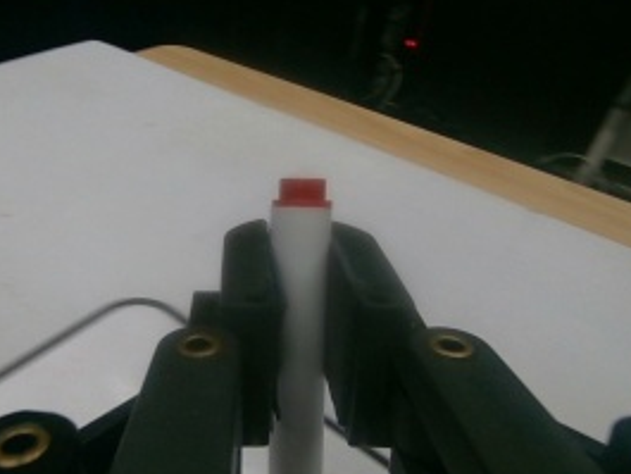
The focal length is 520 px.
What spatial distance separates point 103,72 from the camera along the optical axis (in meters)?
0.402

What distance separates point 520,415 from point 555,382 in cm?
16.8

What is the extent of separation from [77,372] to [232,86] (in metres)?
0.329

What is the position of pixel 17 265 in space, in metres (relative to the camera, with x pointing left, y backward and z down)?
(0.131, -0.213, 0.012)

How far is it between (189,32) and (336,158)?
3.529ft

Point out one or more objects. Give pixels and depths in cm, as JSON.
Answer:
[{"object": "white marker", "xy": [301, 325], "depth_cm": 9.5}]

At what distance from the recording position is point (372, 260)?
0.297ft

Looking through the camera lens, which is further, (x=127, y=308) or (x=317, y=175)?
(x=317, y=175)

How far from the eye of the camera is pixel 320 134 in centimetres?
35.9

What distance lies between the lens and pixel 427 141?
41.1cm

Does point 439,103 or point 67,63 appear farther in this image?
point 439,103

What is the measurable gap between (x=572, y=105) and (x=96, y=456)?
1646 mm

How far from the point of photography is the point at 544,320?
0.779 feet

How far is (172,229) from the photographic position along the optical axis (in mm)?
251

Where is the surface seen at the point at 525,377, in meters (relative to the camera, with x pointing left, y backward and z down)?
(-0.079, -0.208, 0.054)

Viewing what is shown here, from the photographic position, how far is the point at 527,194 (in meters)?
0.363

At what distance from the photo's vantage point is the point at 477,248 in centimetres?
27.4
